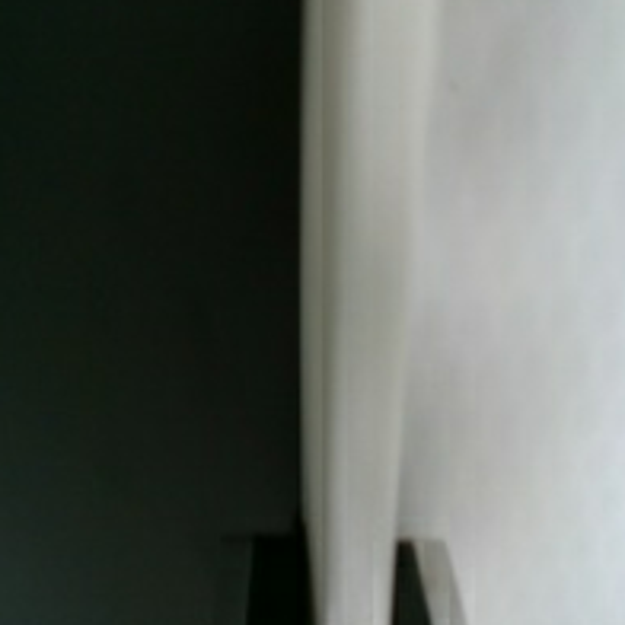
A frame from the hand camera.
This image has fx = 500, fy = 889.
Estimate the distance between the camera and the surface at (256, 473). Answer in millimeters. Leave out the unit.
141
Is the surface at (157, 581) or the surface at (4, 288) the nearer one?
surface at (4, 288)
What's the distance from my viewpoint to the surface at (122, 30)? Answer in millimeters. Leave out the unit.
115
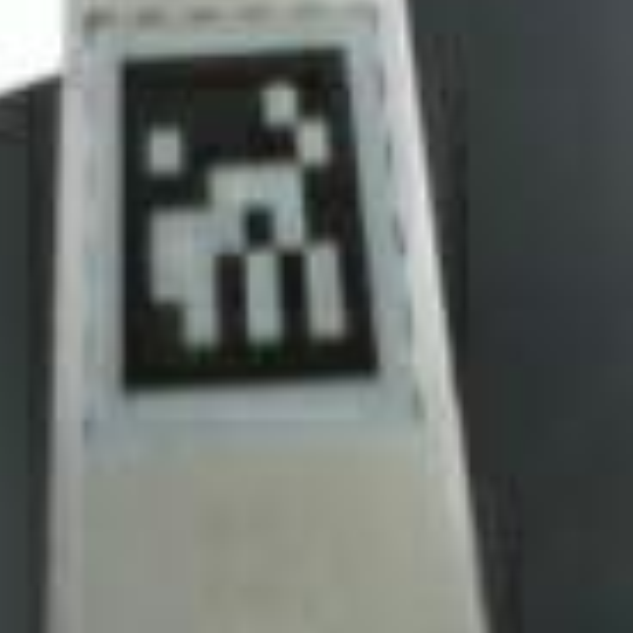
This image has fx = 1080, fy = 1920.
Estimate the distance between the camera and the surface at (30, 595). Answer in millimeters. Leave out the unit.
313
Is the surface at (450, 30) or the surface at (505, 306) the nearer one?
surface at (450, 30)
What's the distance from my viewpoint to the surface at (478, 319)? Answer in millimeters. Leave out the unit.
278
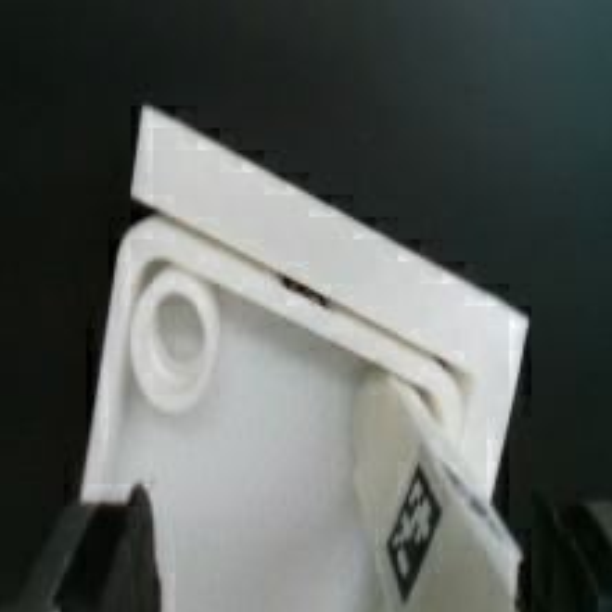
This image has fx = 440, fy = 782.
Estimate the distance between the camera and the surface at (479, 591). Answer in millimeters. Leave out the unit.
112
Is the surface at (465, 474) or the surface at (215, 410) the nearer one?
surface at (465, 474)
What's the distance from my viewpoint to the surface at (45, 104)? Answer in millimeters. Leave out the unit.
191
